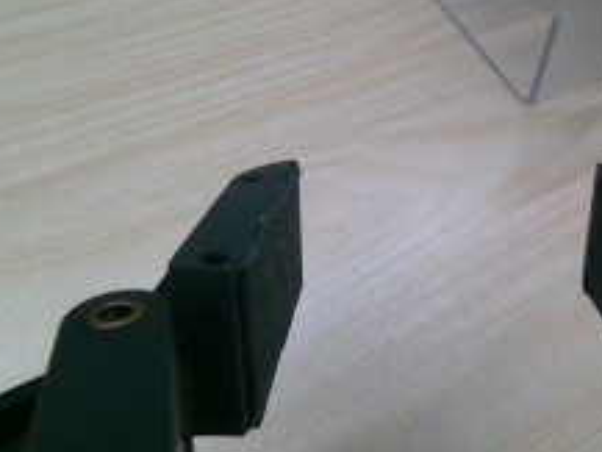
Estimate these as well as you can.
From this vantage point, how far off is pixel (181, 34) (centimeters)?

around 22 cm

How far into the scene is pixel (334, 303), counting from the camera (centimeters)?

around 16 cm

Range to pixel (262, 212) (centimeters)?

around 9 cm

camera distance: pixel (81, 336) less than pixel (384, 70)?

yes

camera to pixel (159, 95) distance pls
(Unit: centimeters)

around 20 cm

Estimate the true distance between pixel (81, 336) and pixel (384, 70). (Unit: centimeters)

around 16 cm

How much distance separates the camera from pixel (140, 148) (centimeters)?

around 19 cm

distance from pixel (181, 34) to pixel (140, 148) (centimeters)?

around 5 cm

